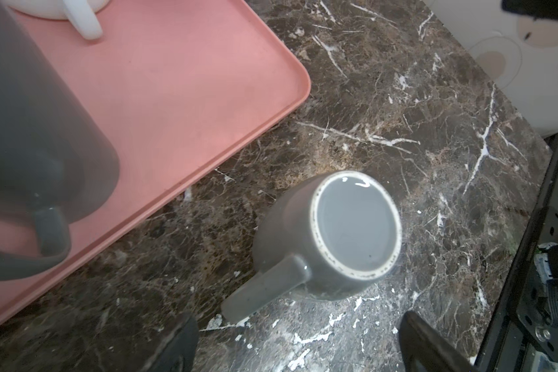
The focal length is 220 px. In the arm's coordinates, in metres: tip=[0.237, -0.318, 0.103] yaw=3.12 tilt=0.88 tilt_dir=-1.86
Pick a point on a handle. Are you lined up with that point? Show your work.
Handle: at (290, 273)
Going straight down, the gripper lands at: (260, 310)
Error right in the picture ≈ 0.000 m
Error up in the picture ≈ 0.021 m
Picture right, in the arm's axes = (cos(yaw), sin(yaw)) = (cos(3.12), sin(3.12)) = (-1.000, 0.022)
Picture up, in the arm's axes = (-sin(yaw), cos(yaw)) = (-0.022, -1.000)
Move = error right × picture right + error up × picture up = 0.000 × (-1.000, 0.022) + 0.021 × (-0.022, -1.000) = (0.000, -0.021) m
Target = tip + move = (0.237, -0.318) + (0.000, -0.021) = (0.237, -0.339) m
Length of the move = √(0.000² + (-0.021)²) = 0.021 m
Lined up (within 0.02 m)? 0.021 ≥ 0.02, so no
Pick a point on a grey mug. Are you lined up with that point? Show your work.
Grey mug: at (328, 238)
Going straight down, the gripper lands at: (260, 310)
Error right in the picture ≈ 0.013 m
Error up in the picture ≈ 0.035 m
Picture right, in the arm's axes = (cos(yaw), sin(yaw)) = (cos(3.12), sin(3.12)) = (-1.000, 0.022)
Picture up, in the arm's axes = (-sin(yaw), cos(yaw)) = (-0.022, -1.000)
Move = error right × picture right + error up × picture up = 0.013 × (-1.000, 0.022) + 0.035 × (-0.022, -1.000) = (-0.014, -0.035) m
Target = tip + move = (0.237, -0.318) + (-0.014, -0.035) = (0.223, -0.353) m
Length of the move = √((-0.014)² + (-0.035)²) = 0.038 m
Lined up (within 0.02 m)? 0.038 ≥ 0.02, so no
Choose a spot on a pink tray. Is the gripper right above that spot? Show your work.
Pink tray: at (189, 77)
Going straight down, the gripper lands at: (260, 310)
Error right in the picture ≈ -0.081 m
Error up in the picture ≈ 0.194 m
Picture right, in the arm's axes = (cos(yaw), sin(yaw)) = (cos(3.12), sin(3.12)) = (-1.000, 0.022)
Picture up, in the arm's axes = (-sin(yaw), cos(yaw)) = (-0.022, -1.000)
Move = error right × picture right + error up × picture up = -0.081 × (-1.000, 0.022) + 0.194 × (-0.022, -1.000) = (0.077, -0.196) m
Target = tip + move = (0.237, -0.318) + (0.077, -0.196) = (0.314, -0.514) m
Length of the move = √(0.077² + (-0.196)²) = 0.211 m
Lined up (within 0.02 m)? 0.211 ≥ 0.02, so no
